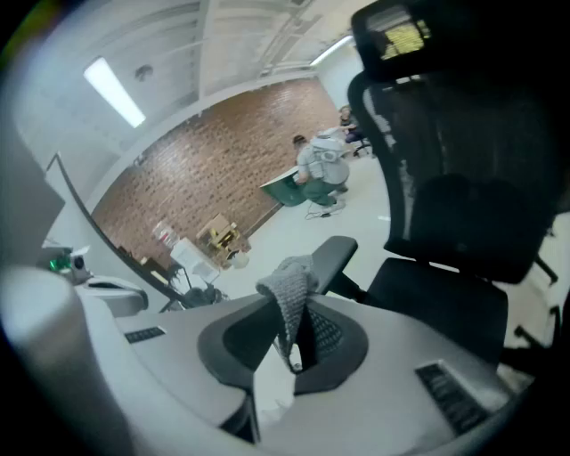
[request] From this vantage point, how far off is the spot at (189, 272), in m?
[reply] 1.4 m
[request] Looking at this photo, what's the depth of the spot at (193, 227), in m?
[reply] 2.1 m
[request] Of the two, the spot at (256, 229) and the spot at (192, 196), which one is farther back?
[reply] The spot at (256, 229)
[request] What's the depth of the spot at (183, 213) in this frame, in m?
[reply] 2.0 m
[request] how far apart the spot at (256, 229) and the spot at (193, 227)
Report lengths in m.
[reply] 1.2 m
